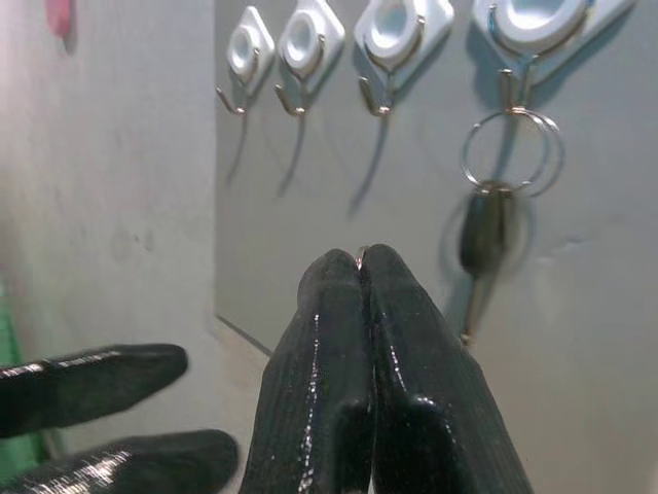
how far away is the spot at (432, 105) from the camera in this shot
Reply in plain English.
From where the picture was taken, the spot at (432, 105) is about 18 cm away.

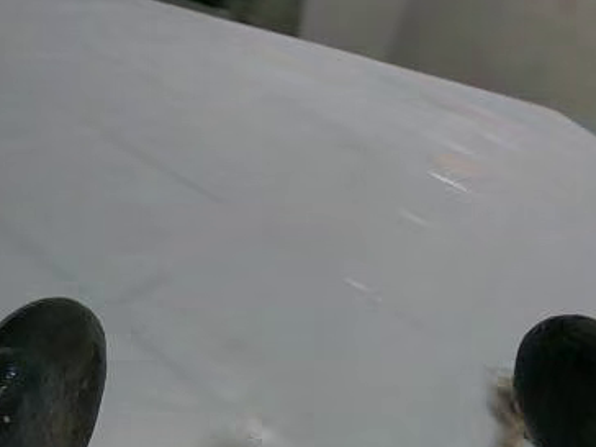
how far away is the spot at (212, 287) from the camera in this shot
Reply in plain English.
From where the picture was taken, the spot at (212, 287) is about 26 cm away.

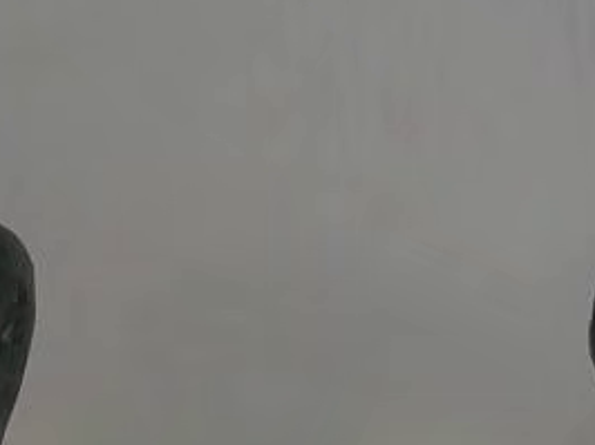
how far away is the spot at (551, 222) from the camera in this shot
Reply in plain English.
From where the picture was taken, the spot at (551, 222) is about 27 cm away.

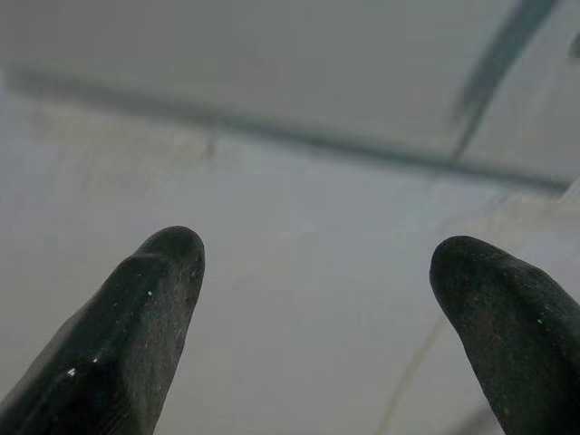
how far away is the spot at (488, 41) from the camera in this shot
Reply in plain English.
From where the picture was taken, the spot at (488, 41) is about 19 cm away.

